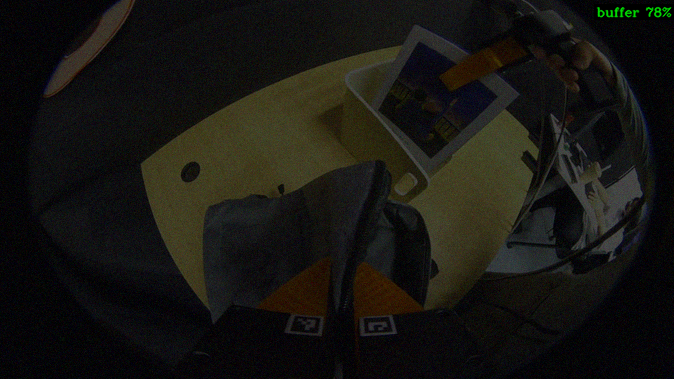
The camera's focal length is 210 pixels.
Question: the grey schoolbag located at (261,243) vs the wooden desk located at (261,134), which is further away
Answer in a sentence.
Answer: Of the grey schoolbag located at (261,243) and the wooden desk located at (261,134), the camera is farther from the wooden desk.

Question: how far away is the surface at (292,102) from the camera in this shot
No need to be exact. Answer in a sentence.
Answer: From the viewpoint of this photo, the surface at (292,102) is 50 cm away.

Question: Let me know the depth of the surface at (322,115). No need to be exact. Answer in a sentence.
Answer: In camera coordinates, the surface at (322,115) has a depth of 49 cm.

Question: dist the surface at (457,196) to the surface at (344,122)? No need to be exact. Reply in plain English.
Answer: Straight-line distance, the surface at (457,196) to the surface at (344,122): 33 cm.

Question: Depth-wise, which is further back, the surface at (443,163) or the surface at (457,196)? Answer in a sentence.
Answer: When the surface at (443,163) and the surface at (457,196) are compared by camera distance, the farther is the surface at (457,196).

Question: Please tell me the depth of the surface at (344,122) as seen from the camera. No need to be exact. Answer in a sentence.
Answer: The range from the camera to the surface at (344,122) is 39 cm.

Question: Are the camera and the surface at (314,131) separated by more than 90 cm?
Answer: no

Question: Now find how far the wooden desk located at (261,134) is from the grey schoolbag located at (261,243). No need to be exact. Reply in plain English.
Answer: Straight-line distance, the grey schoolbag located at (261,243) to the wooden desk located at (261,134): 28 cm.

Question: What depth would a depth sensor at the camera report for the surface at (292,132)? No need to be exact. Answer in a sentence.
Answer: The estimated depth of the surface at (292,132) from the camera is 46 cm.

